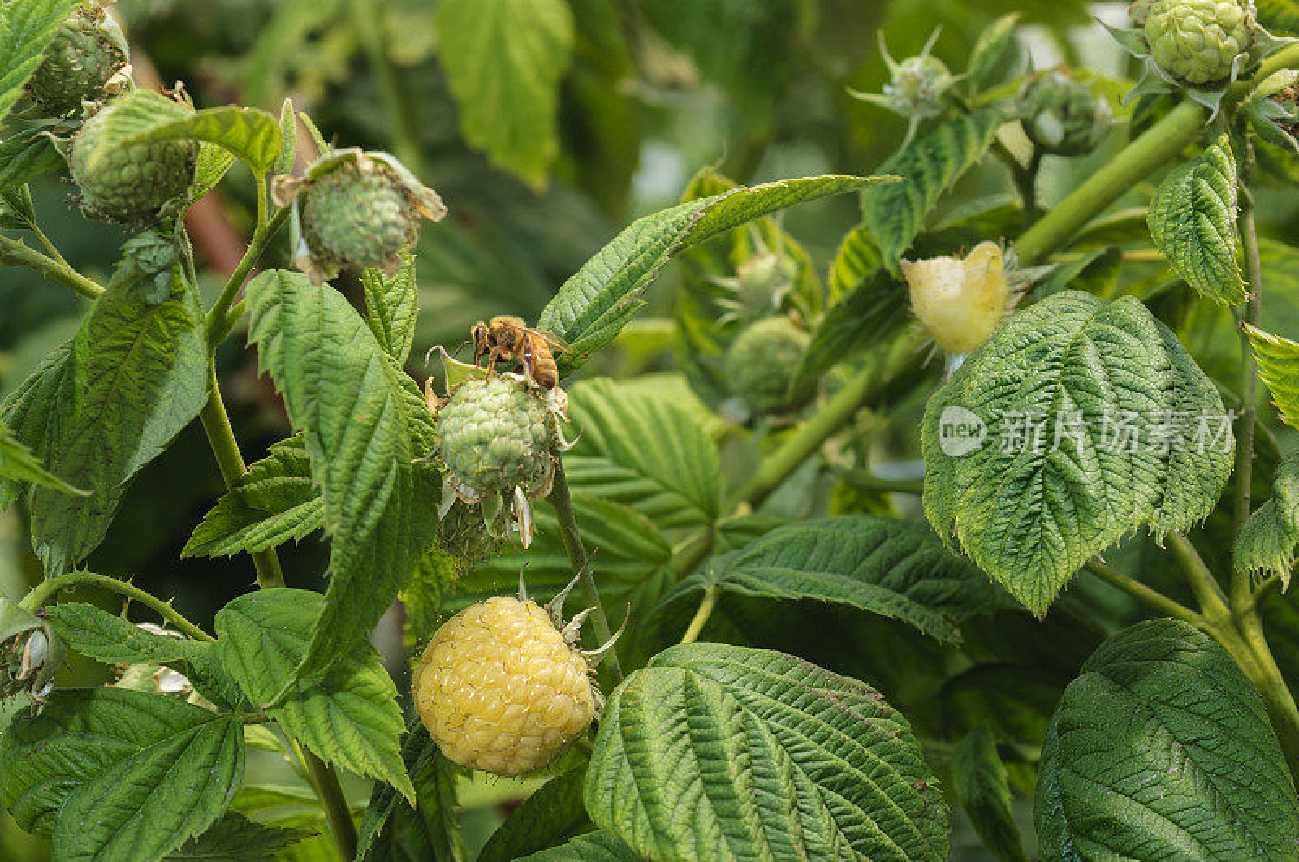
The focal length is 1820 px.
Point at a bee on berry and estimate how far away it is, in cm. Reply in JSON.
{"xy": [518, 348], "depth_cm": 24.4}
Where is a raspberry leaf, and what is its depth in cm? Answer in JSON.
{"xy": [349, 447], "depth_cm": 22.5}
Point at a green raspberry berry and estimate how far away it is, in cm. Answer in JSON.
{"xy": [130, 164], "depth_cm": 22.5}
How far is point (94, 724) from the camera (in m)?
0.244
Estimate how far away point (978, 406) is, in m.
0.258
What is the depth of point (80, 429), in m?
0.246
